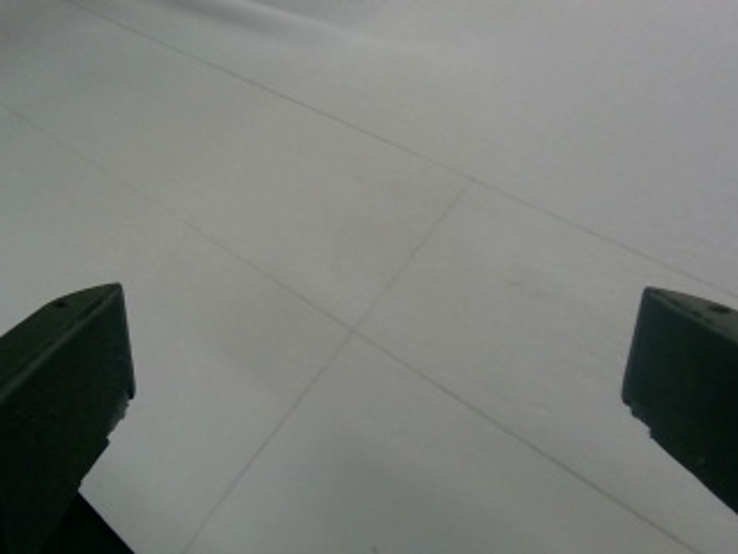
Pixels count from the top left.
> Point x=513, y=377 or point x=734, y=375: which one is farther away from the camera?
point x=513, y=377
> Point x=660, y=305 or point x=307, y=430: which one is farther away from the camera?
point x=307, y=430
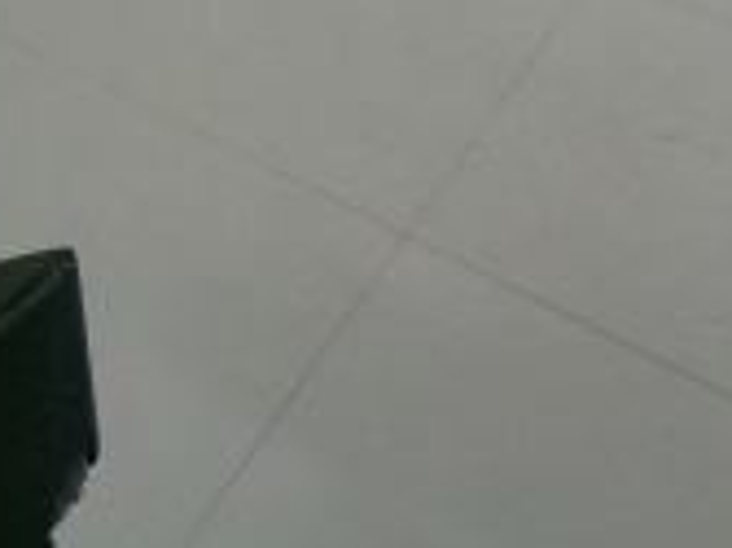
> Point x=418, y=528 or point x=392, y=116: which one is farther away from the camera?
point x=392, y=116
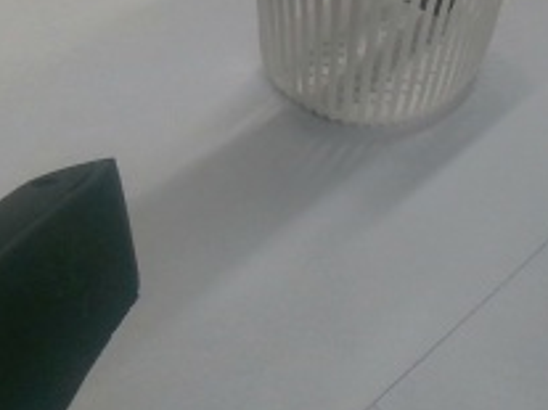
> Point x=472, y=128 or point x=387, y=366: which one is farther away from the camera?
point x=472, y=128
